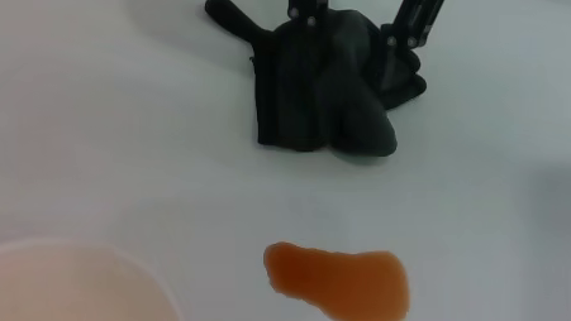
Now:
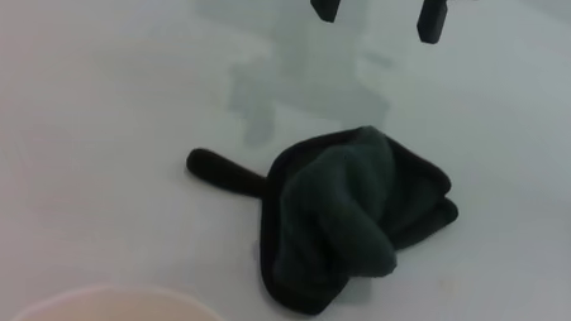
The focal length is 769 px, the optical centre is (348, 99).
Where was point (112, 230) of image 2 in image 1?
[62, 185]
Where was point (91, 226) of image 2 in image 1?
[42, 181]
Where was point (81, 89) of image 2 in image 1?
[35, 41]
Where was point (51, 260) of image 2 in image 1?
[0, 215]
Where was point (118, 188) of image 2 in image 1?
[70, 144]
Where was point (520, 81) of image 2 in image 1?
[479, 40]
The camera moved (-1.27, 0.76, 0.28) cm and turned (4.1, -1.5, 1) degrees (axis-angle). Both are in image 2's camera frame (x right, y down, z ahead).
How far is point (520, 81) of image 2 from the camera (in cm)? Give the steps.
Same point in image 1: (479, 40)
Lens distortion: small
With the camera's turn undone = (479, 40) rotated by (-4.1, 1.5, -1) degrees = (499, 93)
Shift in x = 499 - 520 = -21 px
Pixels from centre = 499 - 348 = 151 px
Depth = (focal length * move right - pixels from centre * move ahead) / shift = (769 * (-1.27) - 151 * 0.28) / (-21) = (-976.63 - 42.28) / (-21) = -1018.91 / (-21) = 48.5 cm
